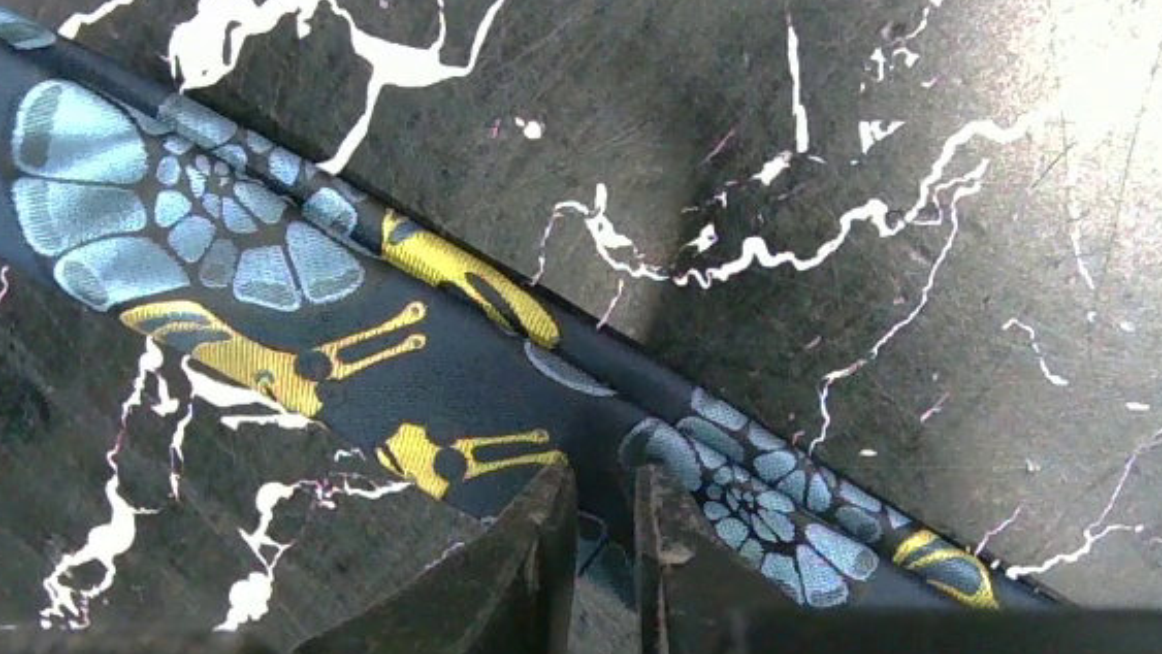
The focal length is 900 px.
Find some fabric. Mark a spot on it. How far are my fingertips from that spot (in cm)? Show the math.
Where the fingertips would meet: pixel (600, 484), depth ≈ 14.9 cm
Fabric: pixel (52, 157), depth ≈ 13.4 cm
Forward = object depth − fingertip depth = 13.4 − 14.9 = -1.5 cm
Right of the fingertips ≈ -8.2 cm
Down from the fingertips ≈ -5.1 cm
Total distance = √(forward² + right² + down²) = √((-1.5)² + (-8.2)² + (-5.1)²) = 9.8 cm
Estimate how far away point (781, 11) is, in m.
0.126
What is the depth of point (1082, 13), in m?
0.117
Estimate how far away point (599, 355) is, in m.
0.143
